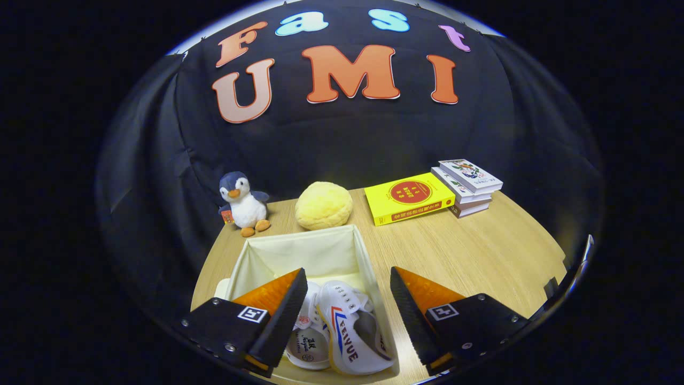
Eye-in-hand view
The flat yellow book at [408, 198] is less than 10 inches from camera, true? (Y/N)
N.
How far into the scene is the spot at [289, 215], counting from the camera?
About 23.3 inches from the camera.
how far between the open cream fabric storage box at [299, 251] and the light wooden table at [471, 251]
Just about 16.1 inches.
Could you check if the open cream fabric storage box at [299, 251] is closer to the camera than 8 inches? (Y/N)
N.
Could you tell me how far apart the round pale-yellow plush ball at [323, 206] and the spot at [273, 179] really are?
About 16.9 inches, straight-line.
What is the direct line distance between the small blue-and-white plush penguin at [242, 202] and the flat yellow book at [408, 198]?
Just about 20.2 inches.
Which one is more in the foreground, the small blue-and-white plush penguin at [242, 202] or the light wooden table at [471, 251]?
Pretty sure it's the light wooden table.
